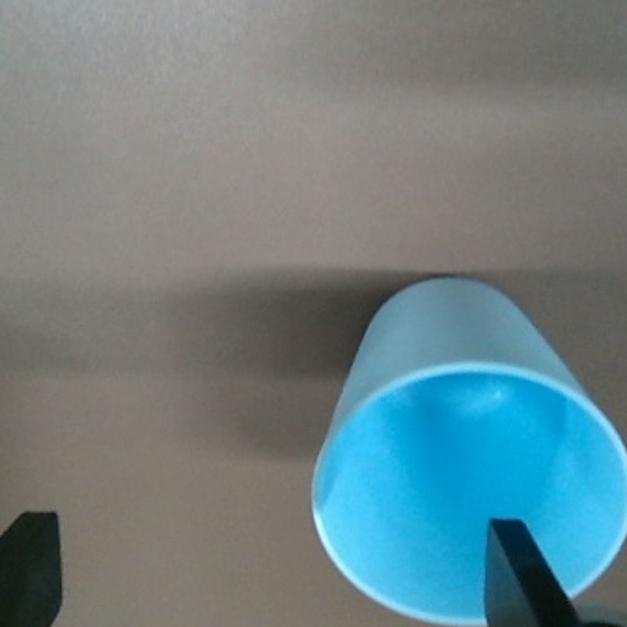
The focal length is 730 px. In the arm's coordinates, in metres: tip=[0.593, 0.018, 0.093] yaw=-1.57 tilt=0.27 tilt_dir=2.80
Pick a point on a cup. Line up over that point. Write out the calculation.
Cup: pixel (465, 426)
Spot straight below the gripper: (315, 365)
Error right in the picture ≈ 0.053 m
Error up in the picture ≈ -0.020 m
Picture right, in the arm's axes = (cos(yaw), sin(yaw)) = (cos(-1.57), sin(-1.57)) = (0.001, -1.000)
Picture up, in the arm's axes = (-sin(yaw), cos(yaw)) = (1.000, 0.001)
Move = error right · picture right + error up · picture up = 0.053 · (0.001, -1.000) + (-0.020) · (1.000, 0.001) = (-0.020, -0.053) m
Target = tip + move = (0.593, 0.018) + (-0.020, -0.053) = (0.573, -0.035) m
Length of the move = √((-0.020)² + (-0.053)²) = 0.057 m
Lined up already (within 0.02 m)? 0.057 ≥ 0.02, so no
